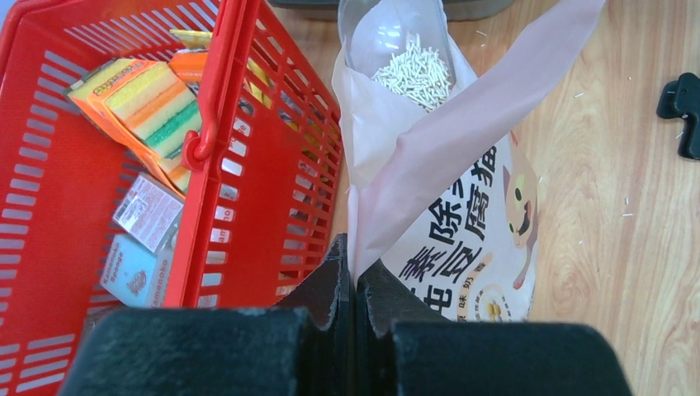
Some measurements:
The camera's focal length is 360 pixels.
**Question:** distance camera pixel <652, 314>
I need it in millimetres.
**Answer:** approximately 297 millimetres

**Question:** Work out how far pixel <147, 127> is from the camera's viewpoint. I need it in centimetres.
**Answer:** approximately 33.4 centimetres

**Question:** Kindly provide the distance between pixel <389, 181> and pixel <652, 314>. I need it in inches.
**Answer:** approximately 12.6 inches

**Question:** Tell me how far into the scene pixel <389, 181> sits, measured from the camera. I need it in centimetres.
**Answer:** approximately 11.1 centimetres

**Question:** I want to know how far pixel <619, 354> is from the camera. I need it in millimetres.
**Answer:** approximately 301 millimetres

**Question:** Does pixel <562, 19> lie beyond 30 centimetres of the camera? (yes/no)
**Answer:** no

